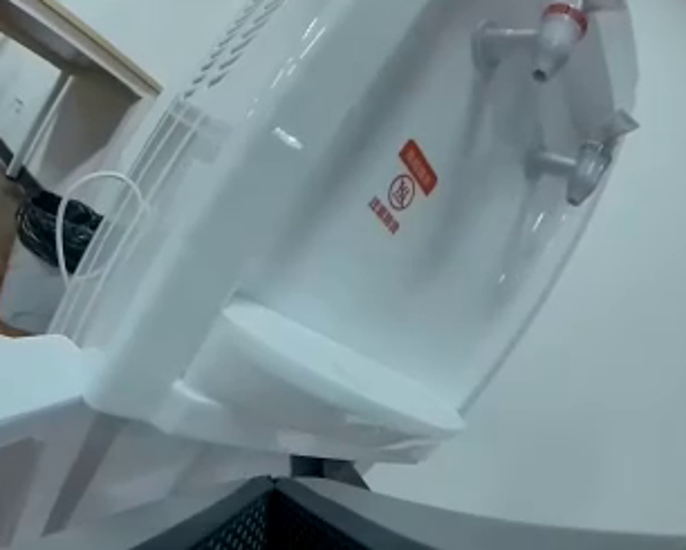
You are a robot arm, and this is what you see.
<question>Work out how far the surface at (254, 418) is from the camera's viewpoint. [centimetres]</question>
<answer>13.2</answer>
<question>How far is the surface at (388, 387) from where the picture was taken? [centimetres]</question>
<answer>16.8</answer>
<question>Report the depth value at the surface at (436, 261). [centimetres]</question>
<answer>21.2</answer>
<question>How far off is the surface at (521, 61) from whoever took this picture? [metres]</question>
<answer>0.187</answer>
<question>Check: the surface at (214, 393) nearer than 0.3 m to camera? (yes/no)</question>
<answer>Yes</answer>
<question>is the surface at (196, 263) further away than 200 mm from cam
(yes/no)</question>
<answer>No</answer>
